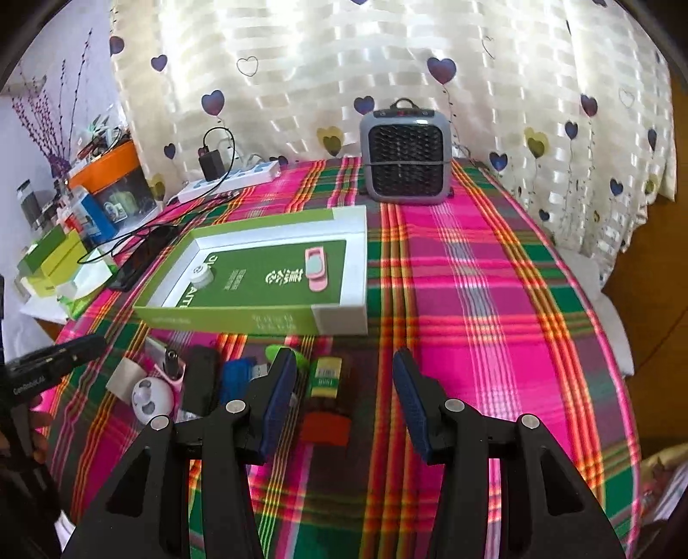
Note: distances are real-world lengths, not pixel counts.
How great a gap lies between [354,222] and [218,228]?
175 mm

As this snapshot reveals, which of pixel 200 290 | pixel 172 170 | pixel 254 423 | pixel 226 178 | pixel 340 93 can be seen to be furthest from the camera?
pixel 172 170

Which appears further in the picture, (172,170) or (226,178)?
(172,170)

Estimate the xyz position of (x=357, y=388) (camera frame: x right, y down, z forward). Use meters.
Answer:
(0.011, 0.068, 0.171)

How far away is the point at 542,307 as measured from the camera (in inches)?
7.47

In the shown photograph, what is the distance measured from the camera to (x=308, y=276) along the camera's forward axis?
9.19 inches

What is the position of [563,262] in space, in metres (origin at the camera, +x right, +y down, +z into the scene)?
(0.255, -0.029, 0.224)

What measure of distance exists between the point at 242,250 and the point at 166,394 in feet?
0.65

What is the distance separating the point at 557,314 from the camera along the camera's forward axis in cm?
18.1

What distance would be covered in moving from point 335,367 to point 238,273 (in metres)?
0.18

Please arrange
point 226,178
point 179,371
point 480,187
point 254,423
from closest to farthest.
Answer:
point 254,423
point 179,371
point 480,187
point 226,178

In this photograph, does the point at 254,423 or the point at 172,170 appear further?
the point at 172,170

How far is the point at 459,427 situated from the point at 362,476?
96 mm

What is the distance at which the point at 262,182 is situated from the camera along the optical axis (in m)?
0.50

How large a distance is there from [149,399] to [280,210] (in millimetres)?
306

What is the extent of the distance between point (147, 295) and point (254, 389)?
23.9 centimetres

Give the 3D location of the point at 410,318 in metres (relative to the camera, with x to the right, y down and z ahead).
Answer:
(0.054, 0.024, 0.207)

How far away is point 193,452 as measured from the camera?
61 mm

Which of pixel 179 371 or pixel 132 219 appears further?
pixel 132 219

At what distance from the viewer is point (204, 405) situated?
0.15m

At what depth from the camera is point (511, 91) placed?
14.03 inches

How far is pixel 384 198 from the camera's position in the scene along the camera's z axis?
337 mm

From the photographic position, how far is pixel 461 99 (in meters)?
0.40
